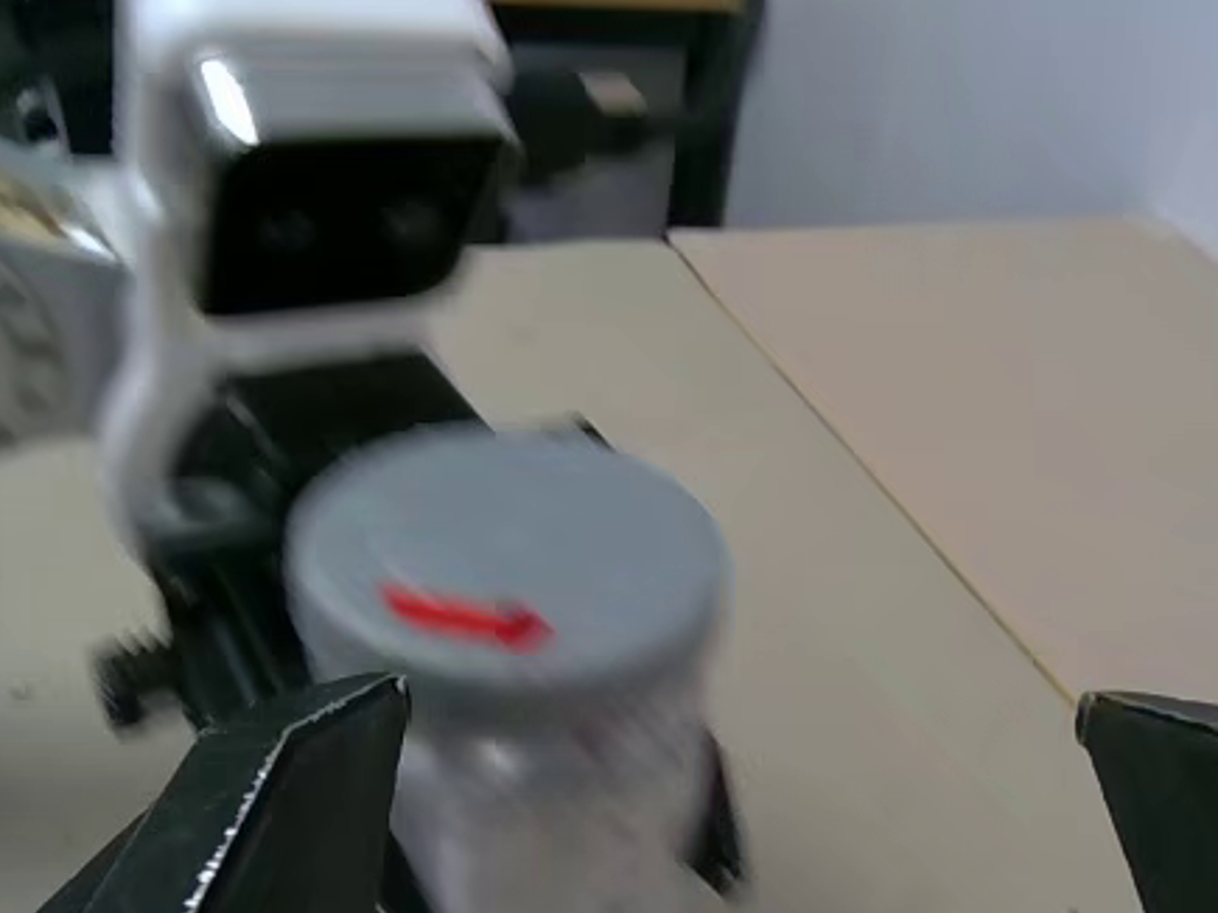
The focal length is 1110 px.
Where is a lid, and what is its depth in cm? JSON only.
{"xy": [516, 569], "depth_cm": 12.3}
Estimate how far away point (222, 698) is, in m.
0.163
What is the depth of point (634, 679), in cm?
11.5
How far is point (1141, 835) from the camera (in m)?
0.093
